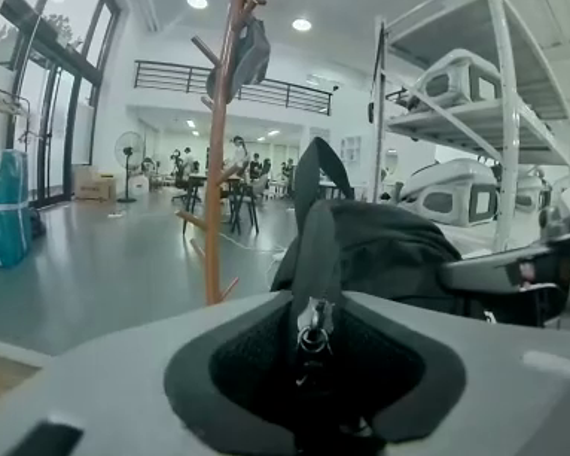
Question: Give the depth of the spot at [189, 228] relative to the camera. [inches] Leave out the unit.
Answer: 121.4

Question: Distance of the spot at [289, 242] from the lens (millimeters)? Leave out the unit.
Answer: 2787

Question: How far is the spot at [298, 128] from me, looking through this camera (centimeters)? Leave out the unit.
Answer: 615.7

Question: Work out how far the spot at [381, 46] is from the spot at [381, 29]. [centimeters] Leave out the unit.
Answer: 10.3

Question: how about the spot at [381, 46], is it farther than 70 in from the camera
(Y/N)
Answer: N.

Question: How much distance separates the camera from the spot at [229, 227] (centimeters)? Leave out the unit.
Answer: 324.1

